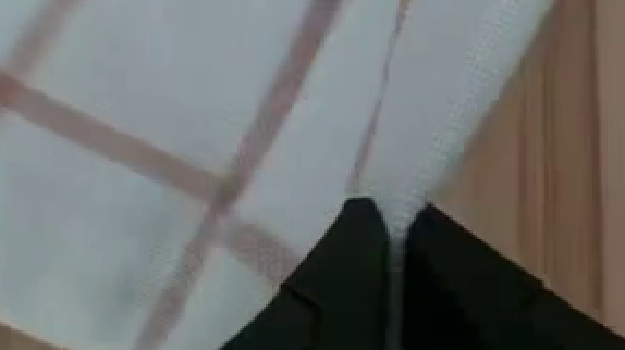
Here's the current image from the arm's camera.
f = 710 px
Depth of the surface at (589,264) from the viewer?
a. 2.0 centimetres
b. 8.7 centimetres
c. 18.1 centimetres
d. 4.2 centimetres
c

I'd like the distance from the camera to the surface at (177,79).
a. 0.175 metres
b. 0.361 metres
a

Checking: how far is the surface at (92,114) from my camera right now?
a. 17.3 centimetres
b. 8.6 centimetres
a

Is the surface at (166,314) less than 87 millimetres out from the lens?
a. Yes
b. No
b

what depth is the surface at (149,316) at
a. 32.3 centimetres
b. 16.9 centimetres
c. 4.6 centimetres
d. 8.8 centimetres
b

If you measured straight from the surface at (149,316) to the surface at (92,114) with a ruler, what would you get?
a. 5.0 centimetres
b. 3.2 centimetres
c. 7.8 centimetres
a

